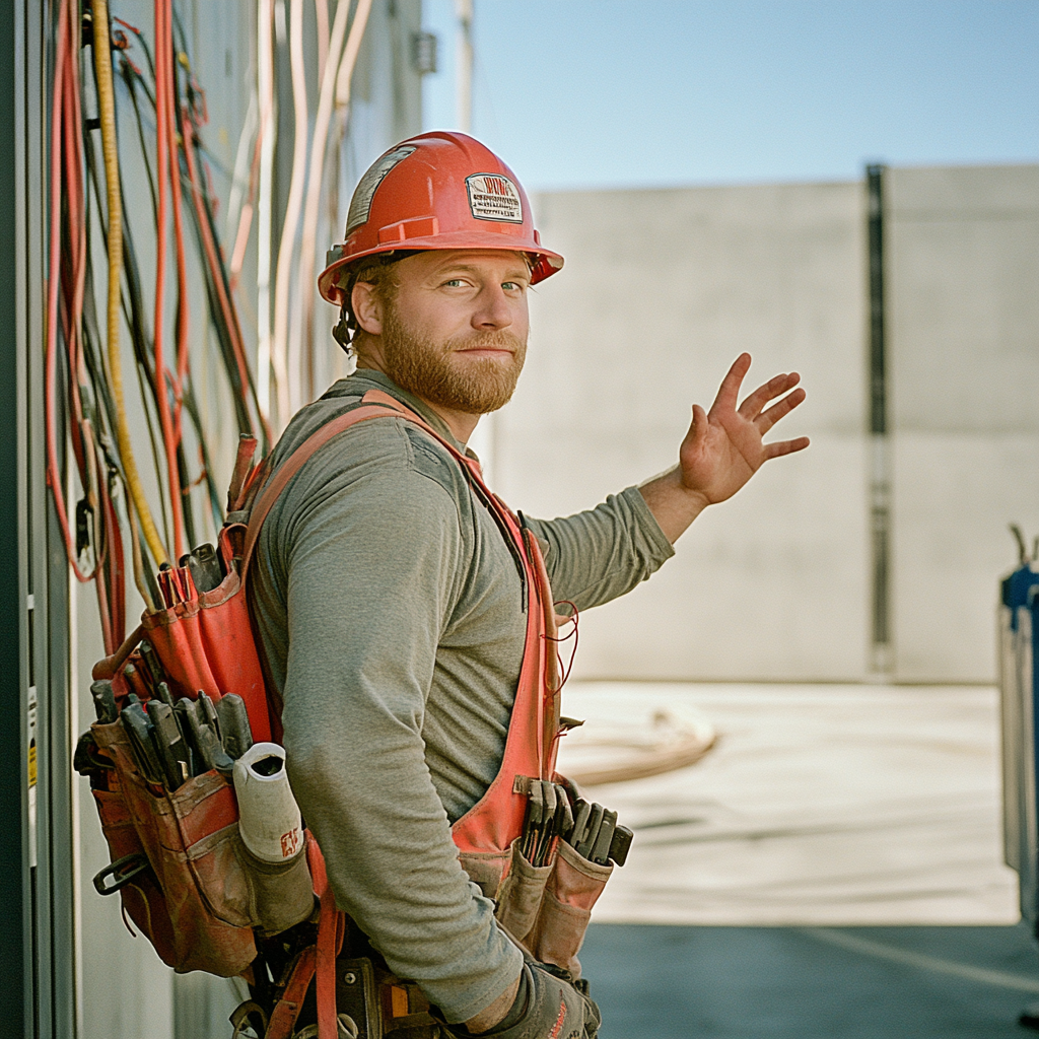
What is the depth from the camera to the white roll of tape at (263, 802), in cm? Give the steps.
Opposite edges: (259, 742), (276, 862)
Real size across the view ≈ 13.9 cm
Apparent size = √((276 − 259)² + (862 − 742)²) = 121 px
Focal length ≈ 1160 px
Depth = focal length × real size / apparent size = 1160 × 13.9 / 121 = 133.3 cm
